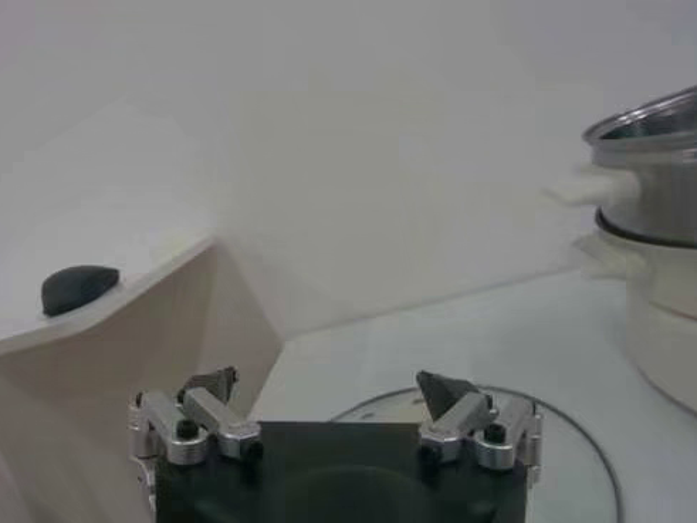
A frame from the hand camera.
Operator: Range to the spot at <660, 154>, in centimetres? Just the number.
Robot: 30.3
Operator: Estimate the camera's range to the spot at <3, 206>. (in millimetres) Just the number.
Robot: 757
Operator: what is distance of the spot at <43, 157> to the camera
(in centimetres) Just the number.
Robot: 72.2
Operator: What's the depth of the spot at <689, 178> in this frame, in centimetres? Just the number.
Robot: 29.5
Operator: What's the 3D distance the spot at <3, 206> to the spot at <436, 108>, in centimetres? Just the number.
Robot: 73.4
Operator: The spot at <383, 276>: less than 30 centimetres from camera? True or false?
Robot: False
